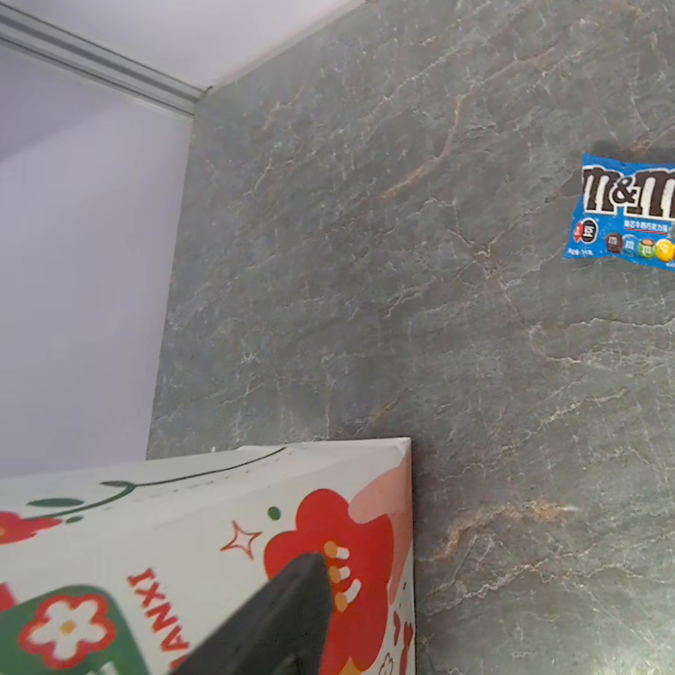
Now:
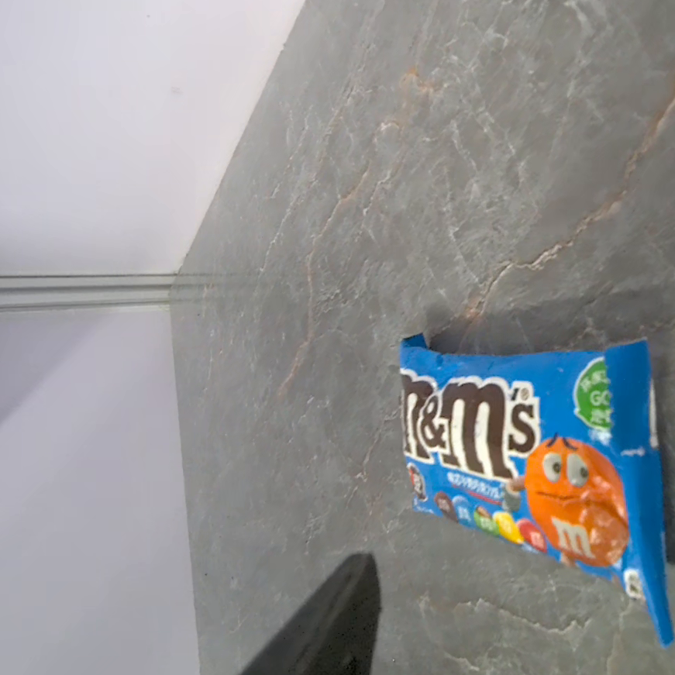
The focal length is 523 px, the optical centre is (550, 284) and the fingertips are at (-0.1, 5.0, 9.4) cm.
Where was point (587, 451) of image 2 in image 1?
out of view
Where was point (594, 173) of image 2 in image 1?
out of view
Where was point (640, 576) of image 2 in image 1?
out of view
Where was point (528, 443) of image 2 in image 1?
out of view
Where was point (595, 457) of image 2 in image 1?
out of view
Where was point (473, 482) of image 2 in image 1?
[646, 224]
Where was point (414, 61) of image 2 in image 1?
out of view
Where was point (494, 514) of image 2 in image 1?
[657, 242]
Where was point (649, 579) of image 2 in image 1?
out of view
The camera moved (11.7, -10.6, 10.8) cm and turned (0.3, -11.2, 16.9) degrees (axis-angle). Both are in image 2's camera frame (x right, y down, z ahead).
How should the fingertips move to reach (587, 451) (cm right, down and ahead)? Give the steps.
Match in image 1: out of view, so can't triangulate
Estimated depth ≈ 12.7 cm
Right of the camera ≈ 0.9 cm
Down from the camera ≈ 3.8 cm
From the fingertips = (right, down, depth) - fingertips = (0.9, 3.8, 12.7) - (-0.1, 5.0, 9.4) = (1.0, -1.2, 3.3) cm
Is that point where the fingertips would close? no
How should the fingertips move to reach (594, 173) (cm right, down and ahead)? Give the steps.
Match in image 1: out of view, so can't triangulate
Estimated depth ≈ 14.9 cm
Right of the camera ≈ 1.2 cm
Down from the camera ≈ -3.0 cm
From the fingertips = (right, down, depth) - fingertips = (1.2, -3.0, 14.9) - (-0.1, 5.0, 9.4) = (1.3, -8.0, 5.5) cm
Is that point where the fingertips would close? no
